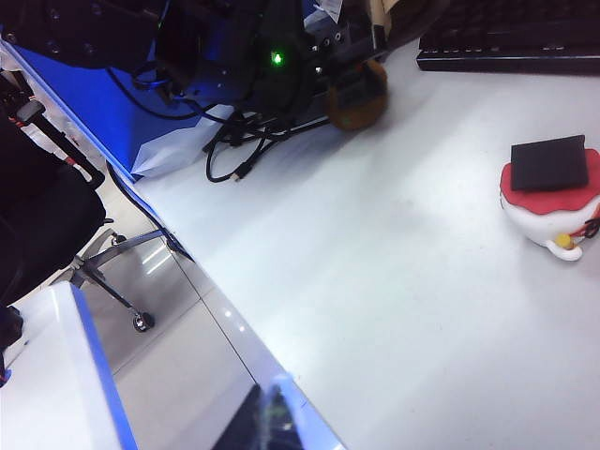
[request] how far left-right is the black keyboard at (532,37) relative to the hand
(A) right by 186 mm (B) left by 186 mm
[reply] A
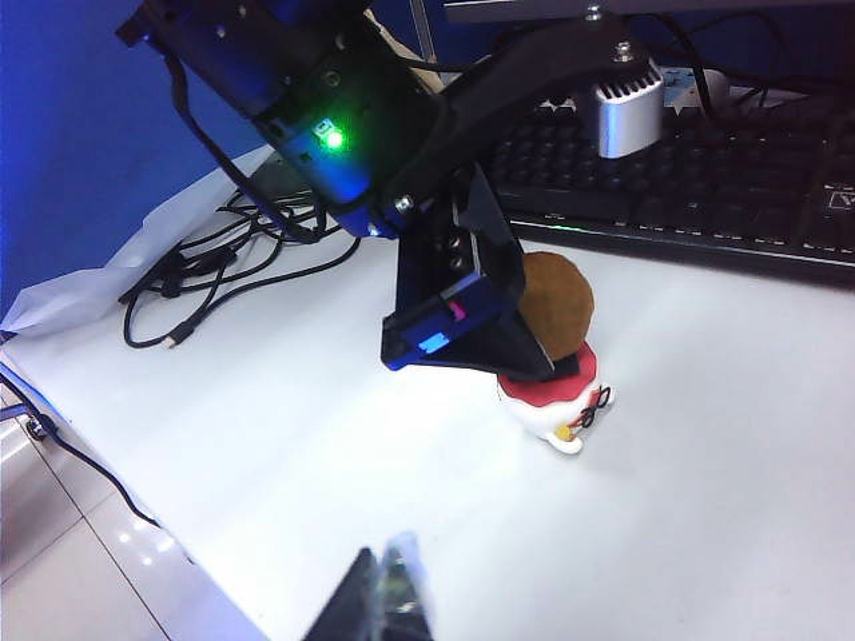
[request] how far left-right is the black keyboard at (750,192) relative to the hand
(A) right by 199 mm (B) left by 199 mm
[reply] A
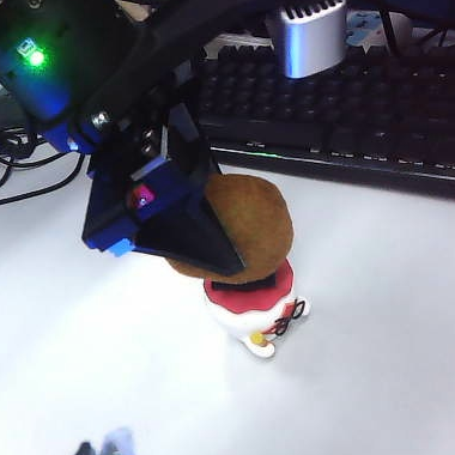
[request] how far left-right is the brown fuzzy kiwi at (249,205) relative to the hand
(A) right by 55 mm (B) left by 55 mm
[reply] A
